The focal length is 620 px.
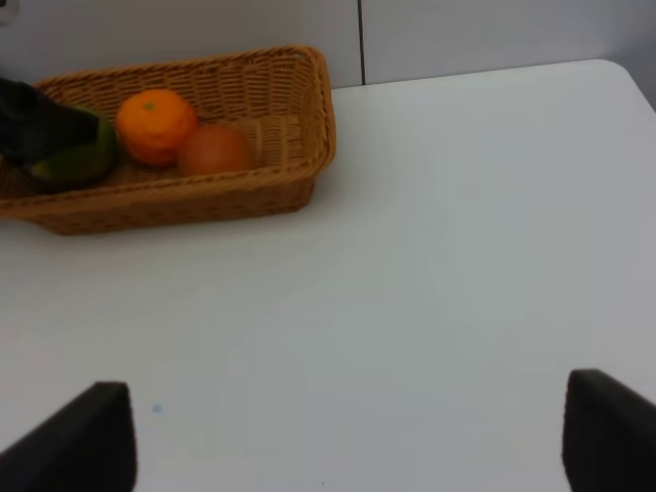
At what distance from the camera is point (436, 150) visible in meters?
0.589

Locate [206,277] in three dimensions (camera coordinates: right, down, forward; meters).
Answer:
(-0.099, 0.022, 0.507)

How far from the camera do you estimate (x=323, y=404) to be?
0.417 meters

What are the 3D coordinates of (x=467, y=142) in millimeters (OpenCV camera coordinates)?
(134, -103, 591)

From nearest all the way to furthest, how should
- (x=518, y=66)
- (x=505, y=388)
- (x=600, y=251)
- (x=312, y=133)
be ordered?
1. (x=505, y=388)
2. (x=600, y=251)
3. (x=312, y=133)
4. (x=518, y=66)

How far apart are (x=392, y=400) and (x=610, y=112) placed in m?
0.376

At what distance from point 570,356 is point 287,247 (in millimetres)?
233

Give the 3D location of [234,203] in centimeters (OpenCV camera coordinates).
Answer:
(-7.8, -4.0, 51.9)

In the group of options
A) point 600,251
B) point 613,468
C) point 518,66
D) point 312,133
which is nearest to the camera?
point 613,468

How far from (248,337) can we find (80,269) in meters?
0.172

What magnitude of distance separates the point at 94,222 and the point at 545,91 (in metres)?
0.455

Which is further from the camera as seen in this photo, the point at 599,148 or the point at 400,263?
the point at 599,148

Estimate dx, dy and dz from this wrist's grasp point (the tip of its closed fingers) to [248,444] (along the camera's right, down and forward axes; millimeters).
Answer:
(-55, 95, 283)

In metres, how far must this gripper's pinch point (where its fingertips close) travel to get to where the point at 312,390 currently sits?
0.312

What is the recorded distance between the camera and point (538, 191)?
53.6 centimetres

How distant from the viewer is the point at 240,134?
21.89 inches

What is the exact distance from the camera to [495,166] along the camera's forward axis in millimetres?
564

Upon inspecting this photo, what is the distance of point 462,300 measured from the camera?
0.464 m

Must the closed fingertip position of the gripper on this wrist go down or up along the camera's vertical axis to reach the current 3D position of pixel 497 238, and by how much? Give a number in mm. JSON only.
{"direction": "up", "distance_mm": 41}

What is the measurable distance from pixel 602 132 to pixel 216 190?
1.187 feet

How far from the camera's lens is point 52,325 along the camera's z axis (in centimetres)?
48.8

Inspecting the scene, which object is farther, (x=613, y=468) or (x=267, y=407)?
(x=267, y=407)

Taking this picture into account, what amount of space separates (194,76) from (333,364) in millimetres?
336

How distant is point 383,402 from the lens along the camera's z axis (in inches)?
16.27

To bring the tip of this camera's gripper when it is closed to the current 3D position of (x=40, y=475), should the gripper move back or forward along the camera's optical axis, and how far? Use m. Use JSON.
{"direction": "back", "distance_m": 0.033}

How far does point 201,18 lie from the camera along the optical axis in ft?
1.989

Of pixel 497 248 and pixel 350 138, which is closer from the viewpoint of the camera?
pixel 497 248
